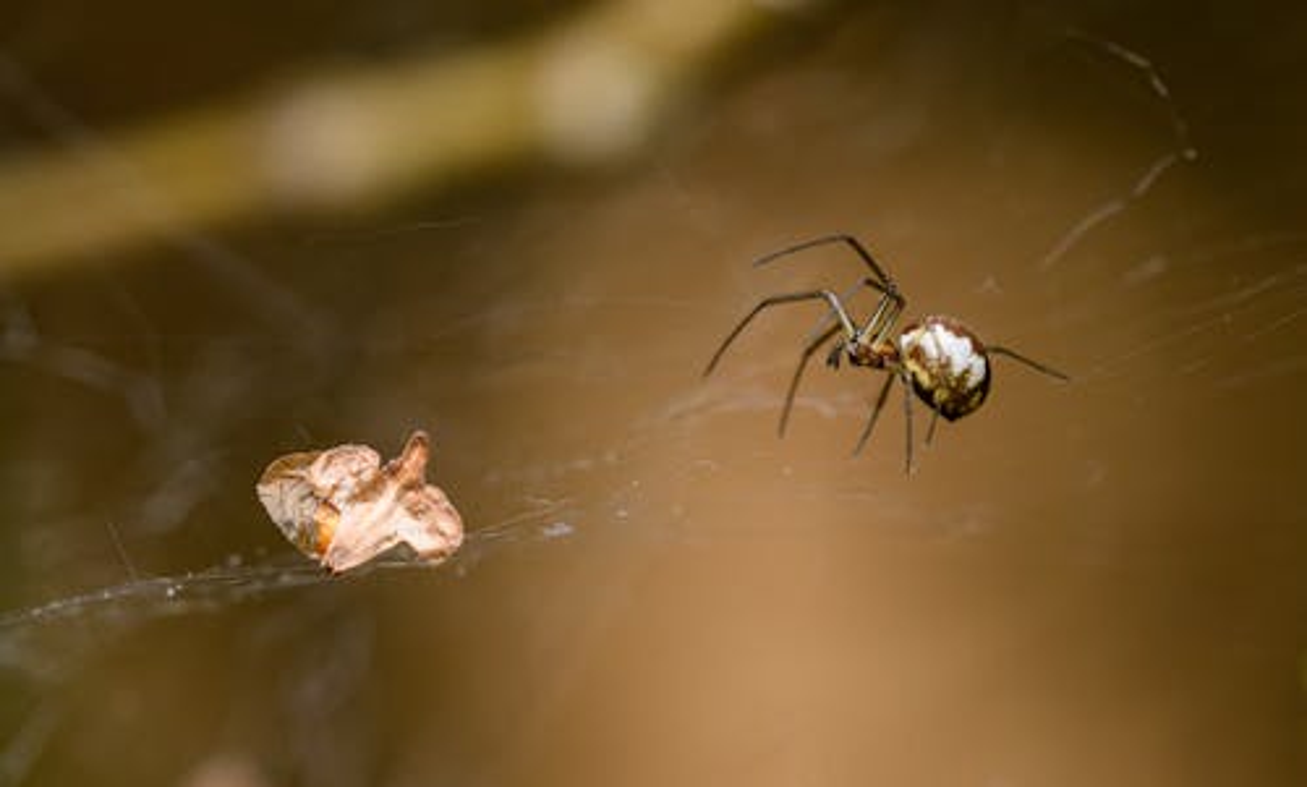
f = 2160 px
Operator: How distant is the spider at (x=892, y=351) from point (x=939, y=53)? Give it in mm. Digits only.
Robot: 15
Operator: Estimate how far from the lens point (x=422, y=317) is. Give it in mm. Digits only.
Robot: 88
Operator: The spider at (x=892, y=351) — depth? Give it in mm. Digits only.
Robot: 81
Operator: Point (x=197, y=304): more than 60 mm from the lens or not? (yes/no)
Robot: yes
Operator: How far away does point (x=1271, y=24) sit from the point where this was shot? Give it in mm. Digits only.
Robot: 85
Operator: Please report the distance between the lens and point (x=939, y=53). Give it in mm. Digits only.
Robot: 89
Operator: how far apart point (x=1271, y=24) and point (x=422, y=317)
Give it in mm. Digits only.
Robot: 36
